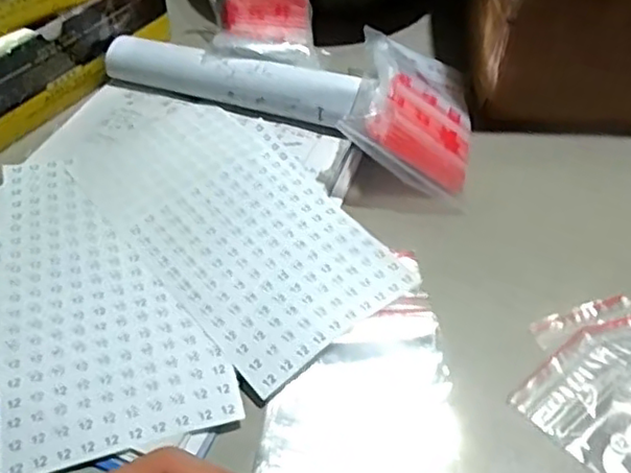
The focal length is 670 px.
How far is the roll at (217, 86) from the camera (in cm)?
52.4
